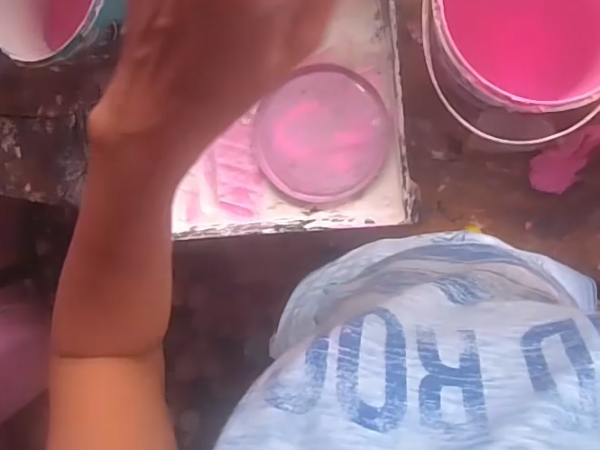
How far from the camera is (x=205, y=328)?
1.47 meters

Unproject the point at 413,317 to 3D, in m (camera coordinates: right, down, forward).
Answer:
(0.056, 0.046, 0.269)

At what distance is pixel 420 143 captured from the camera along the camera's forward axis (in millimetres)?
614

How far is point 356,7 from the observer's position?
0.58 metres

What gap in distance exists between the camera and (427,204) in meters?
0.63

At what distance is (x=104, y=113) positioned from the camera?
209mm

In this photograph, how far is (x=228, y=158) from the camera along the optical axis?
24.60 inches

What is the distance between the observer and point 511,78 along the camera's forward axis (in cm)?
50.2

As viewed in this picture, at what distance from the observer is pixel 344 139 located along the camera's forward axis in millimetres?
589

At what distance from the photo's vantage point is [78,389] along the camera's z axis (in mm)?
279
